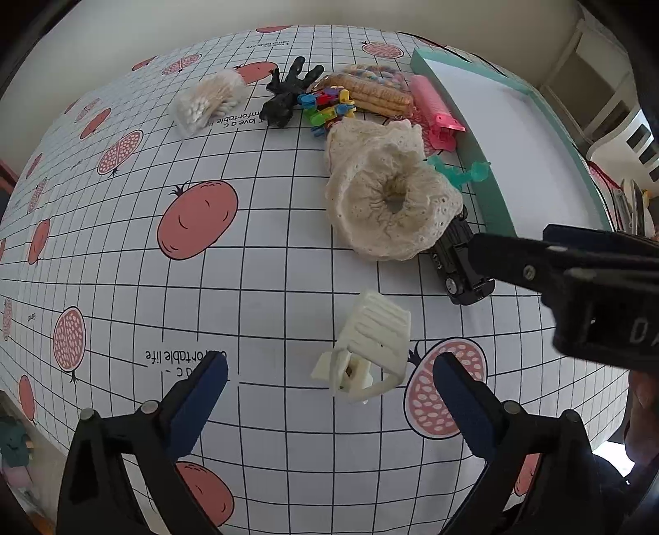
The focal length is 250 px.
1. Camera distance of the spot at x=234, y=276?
I'd say 0.157 m.
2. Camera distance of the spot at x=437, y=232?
I'd say 0.129 m.
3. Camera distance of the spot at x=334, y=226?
I'd say 0.151 m.
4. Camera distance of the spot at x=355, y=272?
I'd say 0.161 m.
